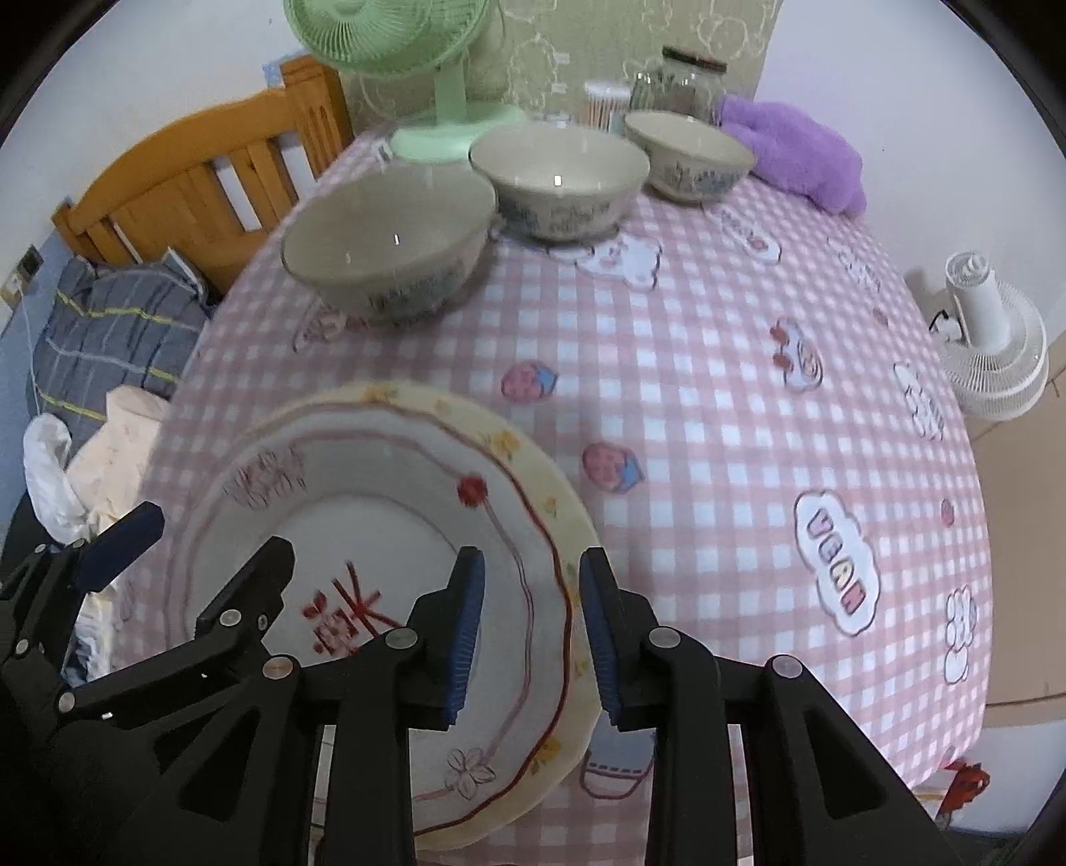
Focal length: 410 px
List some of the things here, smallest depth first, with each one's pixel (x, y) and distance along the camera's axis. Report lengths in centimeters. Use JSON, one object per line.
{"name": "white floral plate", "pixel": [376, 490], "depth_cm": 16.8}
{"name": "ceramic bowl", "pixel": [393, 246], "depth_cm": 23.4}
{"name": "ceramic bowl", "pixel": [692, 161], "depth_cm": 24.5}
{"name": "ceramic bowl", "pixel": [552, 183], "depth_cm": 27.1}

